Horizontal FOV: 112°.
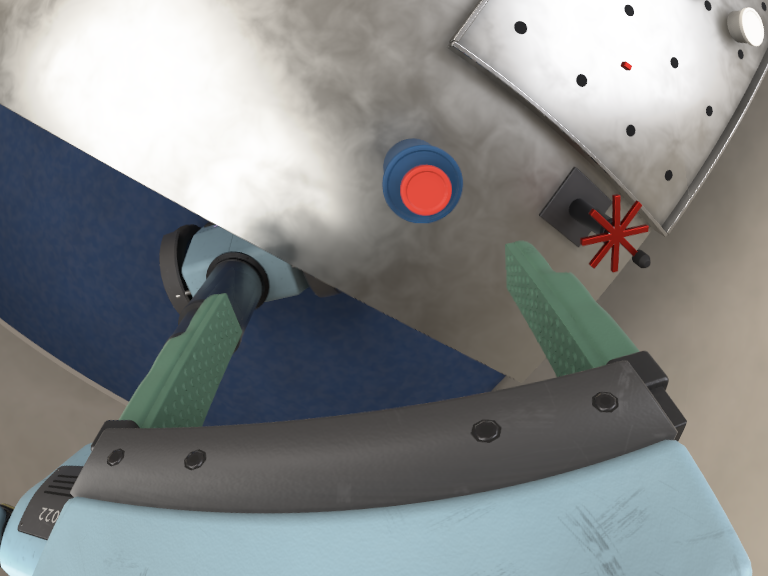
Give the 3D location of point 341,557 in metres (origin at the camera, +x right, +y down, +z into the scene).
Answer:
(-0.005, 0.034, 0.042)

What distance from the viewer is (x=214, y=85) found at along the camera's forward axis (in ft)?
1.559

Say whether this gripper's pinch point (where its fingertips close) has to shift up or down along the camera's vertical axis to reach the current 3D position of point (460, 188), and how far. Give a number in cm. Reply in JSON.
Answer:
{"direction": "up", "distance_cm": 11.7}

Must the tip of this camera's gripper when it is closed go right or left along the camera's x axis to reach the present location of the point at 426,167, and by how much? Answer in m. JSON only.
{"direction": "right", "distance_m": 0.053}

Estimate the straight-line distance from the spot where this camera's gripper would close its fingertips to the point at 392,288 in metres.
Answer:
0.489

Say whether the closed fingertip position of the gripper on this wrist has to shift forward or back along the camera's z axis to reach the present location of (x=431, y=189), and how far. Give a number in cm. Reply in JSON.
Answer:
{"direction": "forward", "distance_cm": 26.7}

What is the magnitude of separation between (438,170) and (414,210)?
0.052 m

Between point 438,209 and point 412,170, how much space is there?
53 millimetres

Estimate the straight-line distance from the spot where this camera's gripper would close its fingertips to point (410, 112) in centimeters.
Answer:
43.7

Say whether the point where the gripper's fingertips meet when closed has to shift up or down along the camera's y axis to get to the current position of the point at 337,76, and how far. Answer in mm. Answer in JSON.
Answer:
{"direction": "up", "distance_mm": 290}

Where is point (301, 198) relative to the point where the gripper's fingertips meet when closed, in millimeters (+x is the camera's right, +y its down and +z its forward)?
(-115, -133, 411)

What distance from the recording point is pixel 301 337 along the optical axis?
164.4cm

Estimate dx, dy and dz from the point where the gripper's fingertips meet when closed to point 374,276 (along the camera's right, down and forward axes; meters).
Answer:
(-0.008, -0.019, 0.477)

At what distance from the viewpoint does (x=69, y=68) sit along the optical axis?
1.399 ft

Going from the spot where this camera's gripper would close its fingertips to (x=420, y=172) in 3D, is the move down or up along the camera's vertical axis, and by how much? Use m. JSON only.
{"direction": "up", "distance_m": 0.125}

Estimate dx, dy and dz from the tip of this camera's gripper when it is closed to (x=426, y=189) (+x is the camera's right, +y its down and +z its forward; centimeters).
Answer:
(5.4, -10.8, 26.7)

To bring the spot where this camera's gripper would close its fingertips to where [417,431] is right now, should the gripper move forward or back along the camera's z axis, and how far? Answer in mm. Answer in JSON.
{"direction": "back", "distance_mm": 93}

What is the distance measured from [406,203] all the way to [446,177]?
52 mm

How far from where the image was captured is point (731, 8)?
1.247 ft

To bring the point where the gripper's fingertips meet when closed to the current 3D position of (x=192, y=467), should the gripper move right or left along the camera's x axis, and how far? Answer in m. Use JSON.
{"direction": "left", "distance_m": 0.026}
